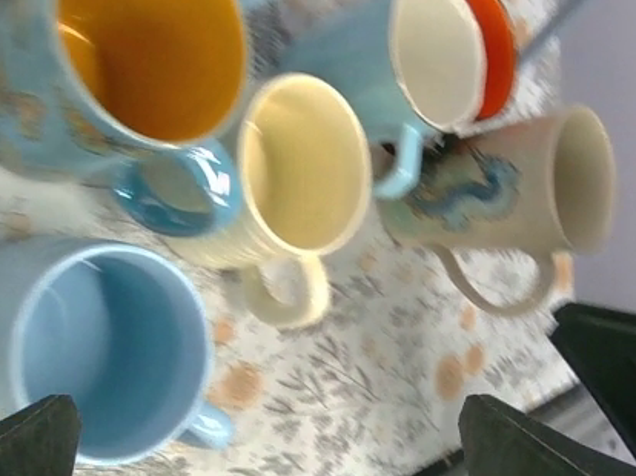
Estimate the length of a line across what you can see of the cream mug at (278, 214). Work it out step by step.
Physical span: about 11.7 cm
Edges: (242, 279), (344, 101)
Span in the image = sqrt((344 - 242)^2 + (279 - 101)^2) = 205 px
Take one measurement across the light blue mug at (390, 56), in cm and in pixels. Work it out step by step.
Physical span: about 8.4 cm
Edges: (353, 6), (445, 130)
Span in the image = sqrt((445 - 353)^2 + (130 - 6)^2) = 154 px
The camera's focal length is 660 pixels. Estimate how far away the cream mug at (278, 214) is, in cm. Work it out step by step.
Depth = focal length * physical span / span in the image = 660 * 11.7 / 205 = 37.7 cm
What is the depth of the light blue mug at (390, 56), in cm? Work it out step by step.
Depth = focal length * physical span / span in the image = 660 * 8.4 / 154 = 36.0 cm
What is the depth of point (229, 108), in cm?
26.5
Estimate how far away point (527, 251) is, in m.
0.426
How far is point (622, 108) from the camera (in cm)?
68.5
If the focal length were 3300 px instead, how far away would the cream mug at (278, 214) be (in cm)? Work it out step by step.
Depth = focal length * physical span / span in the image = 3300 * 11.7 / 205 = 188.3 cm
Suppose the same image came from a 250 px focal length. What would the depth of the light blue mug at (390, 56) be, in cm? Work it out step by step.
Depth = focal length * physical span / span in the image = 250 * 8.4 / 154 = 13.6 cm
